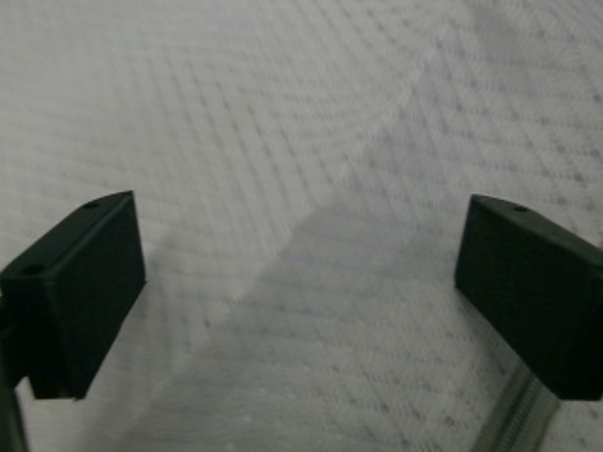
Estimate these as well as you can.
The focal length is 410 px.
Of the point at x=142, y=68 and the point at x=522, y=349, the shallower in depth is the point at x=522, y=349.
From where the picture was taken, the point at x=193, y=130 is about 0.15 metres away.
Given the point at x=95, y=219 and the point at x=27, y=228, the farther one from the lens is the point at x=27, y=228.
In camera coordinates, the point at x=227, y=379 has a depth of 0.12 metres.
